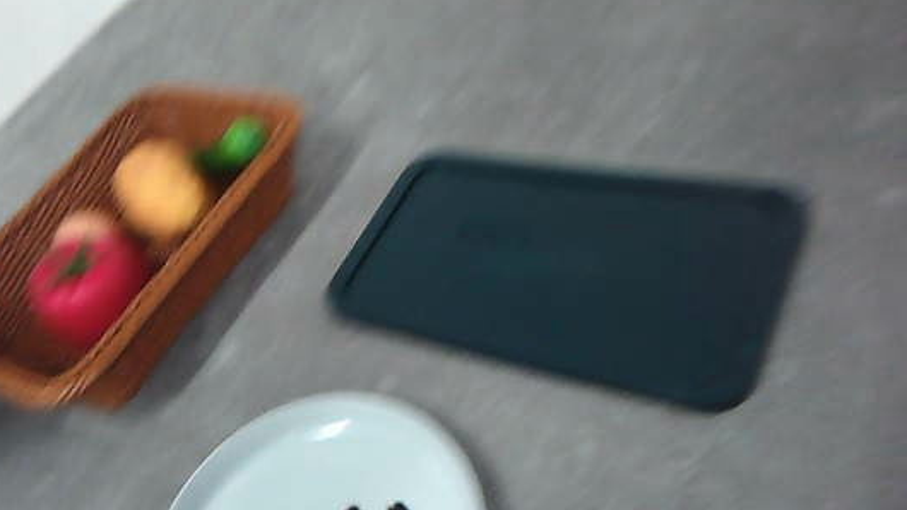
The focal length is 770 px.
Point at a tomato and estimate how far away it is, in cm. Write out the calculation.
Pixel: (88, 279)
Edge pixels: (45, 326), (126, 236)
Size in pixels = √((126 − 45)² + (326 − 236)²) = 121 px
Actual size ≈ 8.5 cm
Depth = focal length × actual size / size in pixels = 770 × 8.5 / 121 = 54.1 cm
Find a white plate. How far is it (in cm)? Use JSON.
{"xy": [322, 454], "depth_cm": 45.0}
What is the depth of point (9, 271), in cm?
59.5
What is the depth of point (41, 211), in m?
0.604
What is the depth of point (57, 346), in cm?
58.4
